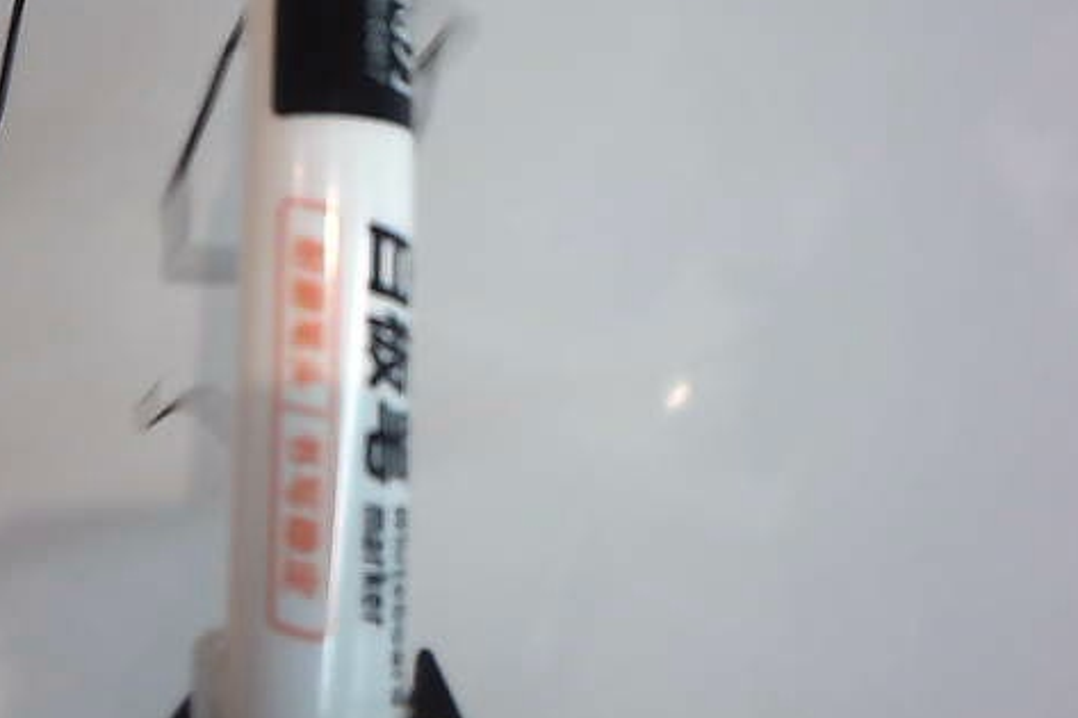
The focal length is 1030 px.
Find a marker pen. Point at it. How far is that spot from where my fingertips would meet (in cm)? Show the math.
Where the fingertips would meet: at (328, 671), depth: about 9.6 cm
Marker pen: at (313, 664), depth: about 8.4 cm
Ahead = object depth - fingertip depth = 8.4 - 9.6 = -1.2 cm
Right of the fingertips: about 0.0 cm
Down from the fingertips: about -0.5 cm
Straight-line distance = sqrt(ahead^2 + right^2 + down^2) = sqrt((-1.2)^2 + 0.0^2 + (-0.5)^2) = 1.3 cm
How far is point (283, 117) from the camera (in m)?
0.088
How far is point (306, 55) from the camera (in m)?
0.088
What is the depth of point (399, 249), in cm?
9.2
